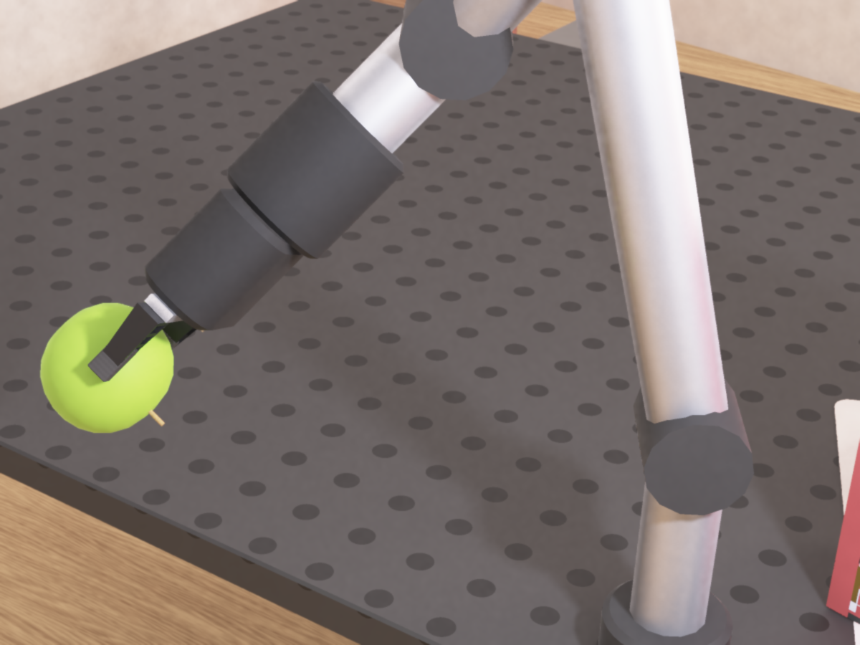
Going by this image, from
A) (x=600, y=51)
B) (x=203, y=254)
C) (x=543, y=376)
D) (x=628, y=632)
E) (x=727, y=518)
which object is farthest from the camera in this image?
(x=543, y=376)

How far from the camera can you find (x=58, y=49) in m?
3.718

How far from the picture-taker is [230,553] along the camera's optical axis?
97.8cm

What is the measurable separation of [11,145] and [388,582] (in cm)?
80.6

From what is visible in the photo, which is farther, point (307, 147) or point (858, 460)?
point (858, 460)

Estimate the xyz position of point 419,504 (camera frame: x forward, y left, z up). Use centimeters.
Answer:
(102.7, 0.7, -12.3)

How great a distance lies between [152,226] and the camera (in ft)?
4.593

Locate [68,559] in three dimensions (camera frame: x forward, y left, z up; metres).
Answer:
(2.138, 0.509, -0.334)

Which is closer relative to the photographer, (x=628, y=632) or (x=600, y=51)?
(x=600, y=51)

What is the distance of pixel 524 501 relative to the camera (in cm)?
103.4

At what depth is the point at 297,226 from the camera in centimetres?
77.3

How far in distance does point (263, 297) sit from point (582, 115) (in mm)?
554

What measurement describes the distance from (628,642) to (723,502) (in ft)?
0.361

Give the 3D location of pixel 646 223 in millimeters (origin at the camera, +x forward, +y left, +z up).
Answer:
(741, -105, 48)

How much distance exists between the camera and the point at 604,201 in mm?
1484

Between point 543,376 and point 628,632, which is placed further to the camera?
point 543,376

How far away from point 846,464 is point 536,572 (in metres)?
0.266

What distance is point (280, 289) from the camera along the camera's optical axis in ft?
4.257

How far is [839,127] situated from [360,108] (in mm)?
1040

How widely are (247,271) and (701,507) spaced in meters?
0.271

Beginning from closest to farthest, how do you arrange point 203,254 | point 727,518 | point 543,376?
point 203,254 → point 727,518 → point 543,376

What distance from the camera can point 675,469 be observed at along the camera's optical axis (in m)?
0.797

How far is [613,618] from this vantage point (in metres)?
0.874
